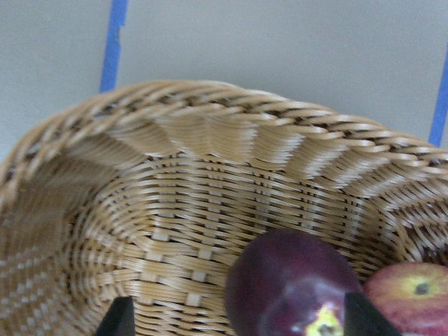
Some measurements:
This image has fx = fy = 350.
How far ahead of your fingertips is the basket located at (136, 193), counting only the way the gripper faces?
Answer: 6.8cm
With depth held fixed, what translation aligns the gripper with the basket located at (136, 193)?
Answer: 6.0cm left and 4.1cm up
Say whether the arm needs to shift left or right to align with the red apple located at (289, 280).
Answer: right
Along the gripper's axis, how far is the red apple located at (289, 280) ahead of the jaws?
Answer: 1.3cm
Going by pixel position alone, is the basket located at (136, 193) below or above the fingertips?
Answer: above
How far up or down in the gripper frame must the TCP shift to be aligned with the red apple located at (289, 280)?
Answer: 0.5cm up
